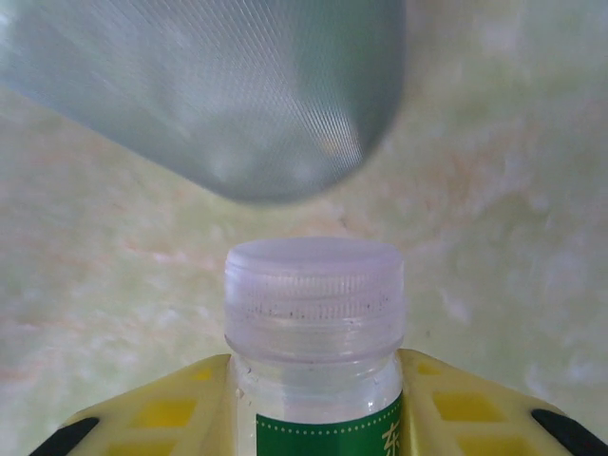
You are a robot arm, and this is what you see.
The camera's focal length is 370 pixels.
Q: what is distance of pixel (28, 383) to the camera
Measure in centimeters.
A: About 33.2 cm from the camera.
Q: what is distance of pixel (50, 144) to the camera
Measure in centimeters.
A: About 40.0 cm from the camera.
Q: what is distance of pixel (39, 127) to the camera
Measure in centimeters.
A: About 41.2 cm from the camera.
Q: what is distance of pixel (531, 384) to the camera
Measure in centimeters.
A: About 22.8 cm from the camera.
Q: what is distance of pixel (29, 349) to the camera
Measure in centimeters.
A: About 34.1 cm from the camera.
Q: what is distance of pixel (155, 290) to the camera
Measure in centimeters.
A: About 32.0 cm from the camera.
